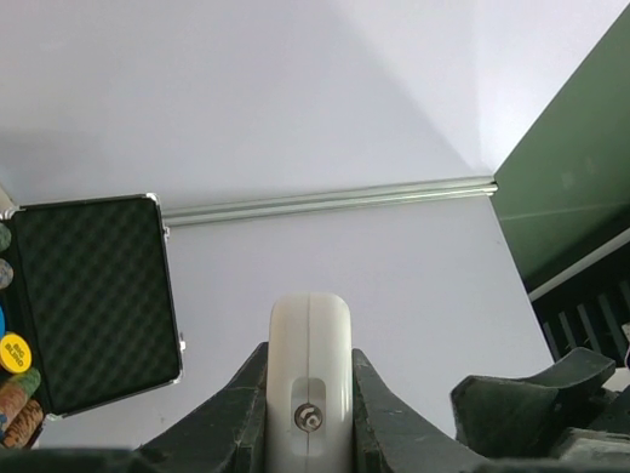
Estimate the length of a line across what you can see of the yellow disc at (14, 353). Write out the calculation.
Actual span ≈ 5.0 cm
Opposite edges: (14, 334), (14, 372)
Span in pixels = 372 − 334 = 38 px
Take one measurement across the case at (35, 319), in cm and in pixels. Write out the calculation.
Actual span ≈ 27.8 cm
Opposite edges: (24, 208), (44, 411)
Span in pixels = √((44 − 24)² + (411 − 208)²) = 204 px
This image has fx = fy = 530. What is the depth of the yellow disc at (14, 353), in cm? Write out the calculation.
Depth = focal length × actual span / span in pixels = 530 × 5.0 / 38 = 69.7 cm
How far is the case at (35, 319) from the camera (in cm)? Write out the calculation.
Depth = focal length × actual span / span in pixels = 530 × 27.8 / 204 = 72.2 cm
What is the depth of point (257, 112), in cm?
81.4
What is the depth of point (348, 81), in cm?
79.1
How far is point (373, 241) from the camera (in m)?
1.096
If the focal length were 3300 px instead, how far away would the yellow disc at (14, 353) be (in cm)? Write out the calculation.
Depth = focal length × actual span / span in pixels = 3300 × 5.0 / 38 = 434.2 cm
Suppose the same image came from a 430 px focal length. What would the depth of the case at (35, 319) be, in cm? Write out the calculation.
Depth = focal length × actual span / span in pixels = 430 × 27.8 / 204 = 58.6 cm
